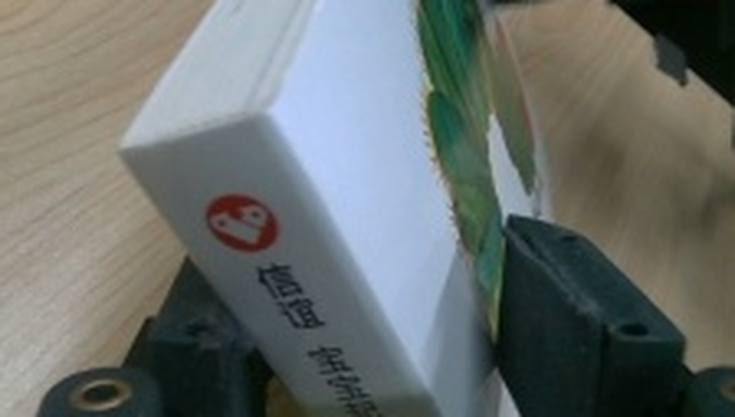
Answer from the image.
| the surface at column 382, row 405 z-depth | 3.0in |
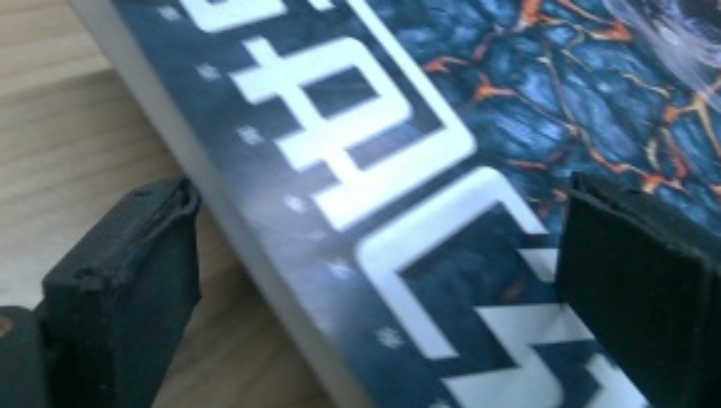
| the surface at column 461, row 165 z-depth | 4.4in |
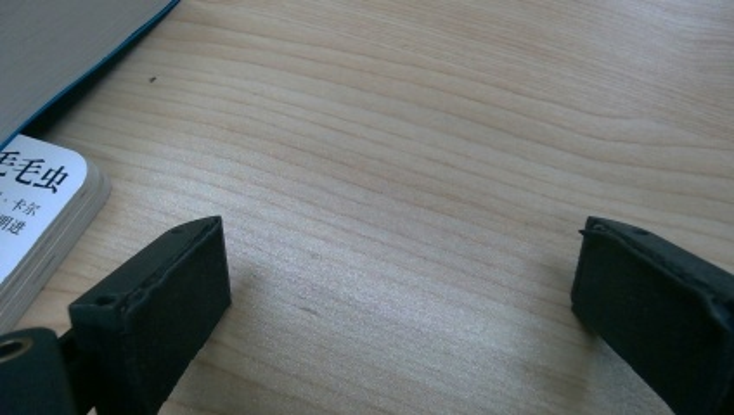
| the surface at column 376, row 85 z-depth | 5.2in |
